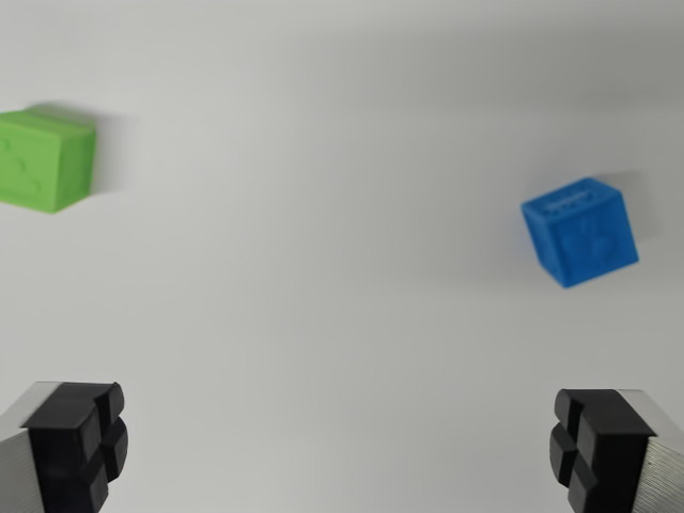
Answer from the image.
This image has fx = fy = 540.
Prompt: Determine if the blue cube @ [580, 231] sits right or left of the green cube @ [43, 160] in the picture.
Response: Right.

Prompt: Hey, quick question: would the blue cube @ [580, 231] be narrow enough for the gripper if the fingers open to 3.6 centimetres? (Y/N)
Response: N.

